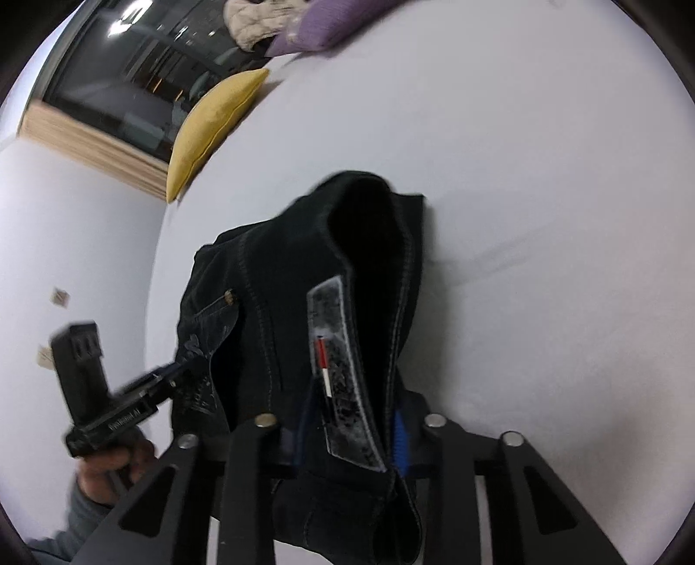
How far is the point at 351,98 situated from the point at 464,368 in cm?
32.4

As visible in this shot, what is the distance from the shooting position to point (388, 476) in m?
0.095

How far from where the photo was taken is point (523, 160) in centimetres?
12.2

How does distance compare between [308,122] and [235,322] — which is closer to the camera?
[235,322]

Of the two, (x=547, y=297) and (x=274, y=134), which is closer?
(x=547, y=297)

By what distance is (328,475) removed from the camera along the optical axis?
10.9 cm

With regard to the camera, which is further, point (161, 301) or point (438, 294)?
point (161, 301)

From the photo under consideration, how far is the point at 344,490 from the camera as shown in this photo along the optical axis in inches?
4.06

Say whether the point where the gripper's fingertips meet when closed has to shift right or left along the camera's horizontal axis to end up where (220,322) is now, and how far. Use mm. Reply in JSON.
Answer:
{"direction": "left", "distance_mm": 105}

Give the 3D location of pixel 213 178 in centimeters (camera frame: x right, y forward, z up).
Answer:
(-29.5, 49.4, 27.5)

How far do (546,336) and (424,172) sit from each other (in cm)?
13.2

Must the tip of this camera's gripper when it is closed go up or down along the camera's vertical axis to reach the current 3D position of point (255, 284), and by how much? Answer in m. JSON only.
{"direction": "up", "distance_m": 0.049}

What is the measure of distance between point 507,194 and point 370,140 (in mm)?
142

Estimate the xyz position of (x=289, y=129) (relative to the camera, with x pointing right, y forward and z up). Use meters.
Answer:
(-0.086, 0.334, 0.260)

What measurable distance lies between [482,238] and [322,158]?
0.192 metres

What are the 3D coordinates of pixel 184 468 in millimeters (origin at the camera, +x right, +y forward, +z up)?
(-48, 57, -48)

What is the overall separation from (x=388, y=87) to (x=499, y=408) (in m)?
0.316

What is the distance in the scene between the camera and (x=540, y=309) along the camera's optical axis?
0.336 ft

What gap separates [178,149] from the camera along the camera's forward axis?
1.754ft

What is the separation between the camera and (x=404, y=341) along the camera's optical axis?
0.447 ft

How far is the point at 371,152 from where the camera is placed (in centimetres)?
20.7

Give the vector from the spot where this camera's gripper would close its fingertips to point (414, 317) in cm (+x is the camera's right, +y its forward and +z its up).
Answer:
(3.5, 1.1, 2.9)

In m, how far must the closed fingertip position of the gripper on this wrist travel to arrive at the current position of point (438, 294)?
0.064

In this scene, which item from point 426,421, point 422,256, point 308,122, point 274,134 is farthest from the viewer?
point 274,134

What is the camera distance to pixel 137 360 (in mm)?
1031

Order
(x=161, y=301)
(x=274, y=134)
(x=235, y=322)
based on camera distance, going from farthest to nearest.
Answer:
(x=161, y=301) → (x=274, y=134) → (x=235, y=322)

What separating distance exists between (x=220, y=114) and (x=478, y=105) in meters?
0.603
